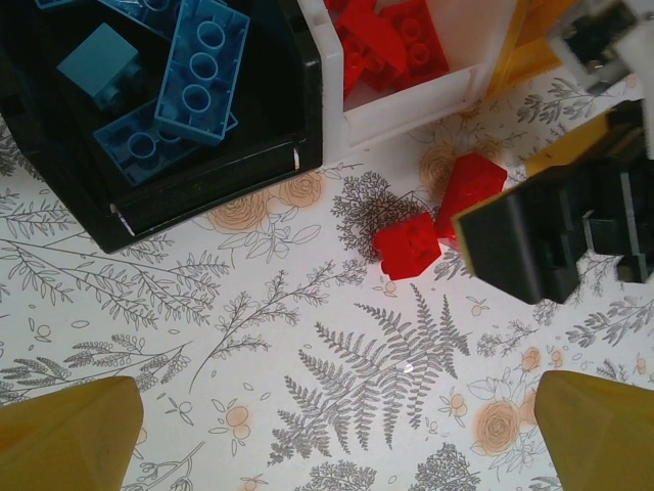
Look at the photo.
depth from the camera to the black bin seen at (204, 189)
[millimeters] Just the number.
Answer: 194
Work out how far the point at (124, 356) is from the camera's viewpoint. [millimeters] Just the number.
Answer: 217
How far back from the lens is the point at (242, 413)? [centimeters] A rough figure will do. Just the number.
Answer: 24
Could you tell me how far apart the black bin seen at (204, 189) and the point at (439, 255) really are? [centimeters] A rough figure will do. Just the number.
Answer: 16
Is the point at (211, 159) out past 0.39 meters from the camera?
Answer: No.
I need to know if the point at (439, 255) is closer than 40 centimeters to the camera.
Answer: Yes.
